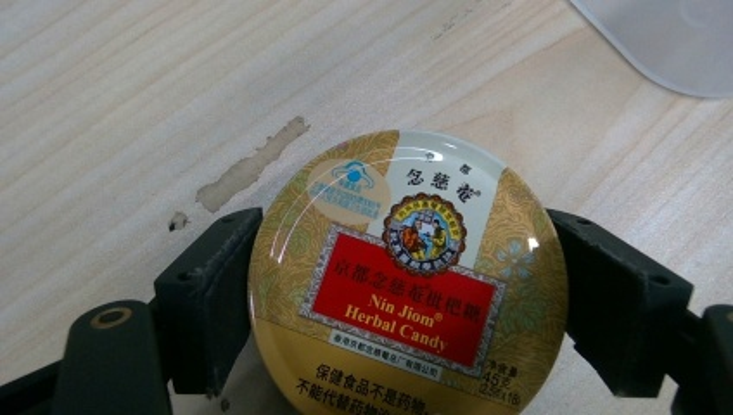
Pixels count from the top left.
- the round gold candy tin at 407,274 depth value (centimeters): 8
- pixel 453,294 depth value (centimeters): 8
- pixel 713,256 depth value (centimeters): 11
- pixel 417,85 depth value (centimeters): 11
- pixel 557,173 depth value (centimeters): 11
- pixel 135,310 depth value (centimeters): 6
